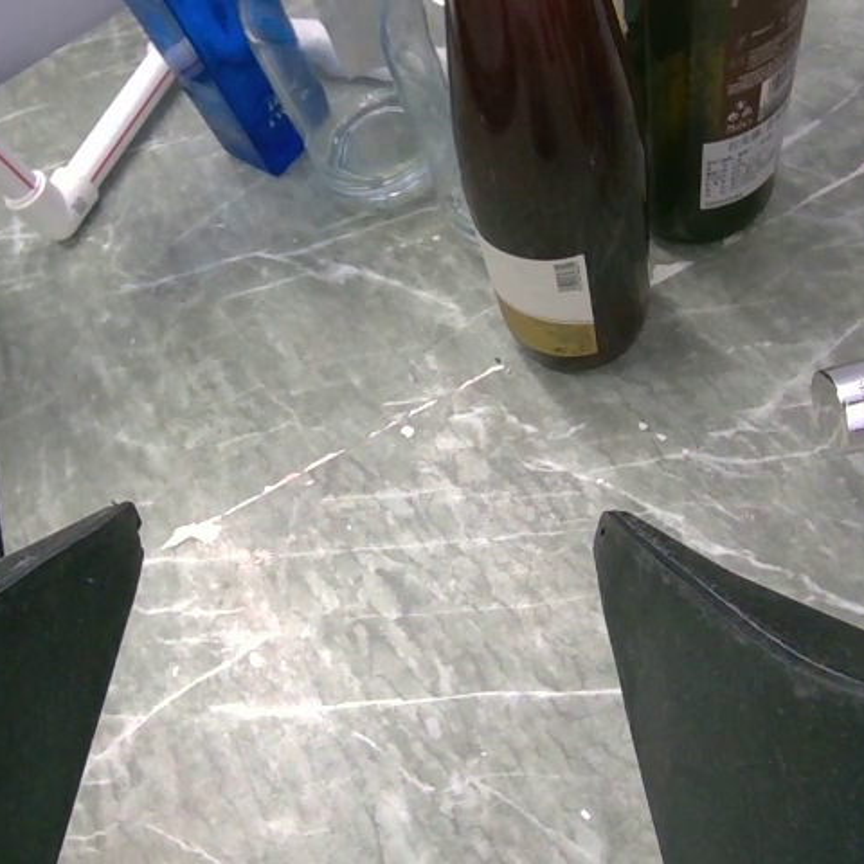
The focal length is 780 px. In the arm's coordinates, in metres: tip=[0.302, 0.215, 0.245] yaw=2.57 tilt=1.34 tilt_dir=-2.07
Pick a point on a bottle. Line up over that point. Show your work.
Bottle: at (546, 130)
Where the gripper would land: (535, 694)
Gap right in the picture: about 0.038 m
Gap up in the picture: about 0.165 m
Picture right, in the arm's axes = (cos(yaw), sin(yaw)) = (cos(2.57), sin(2.57)) = (-0.841, 0.541)
Picture up, in the arm's axes = (-sin(yaw), cos(yaw)) = (-0.541, -0.841)
Move = gap right * picture right + gap up * picture up = 0.038 * (-0.841, 0.541) + 0.165 * (-0.541, -0.841) = (-0.121, -0.118) m
Goal = tip + move = (0.302, 0.215) + (-0.121, -0.118) = (0.181, 0.097) m
Distance to move = sqrt((-0.121)^2 + (-0.118)^2) = 0.169 m
Lined up to begin with (within 0.02 m)? 0.169 >= 0.02, so no
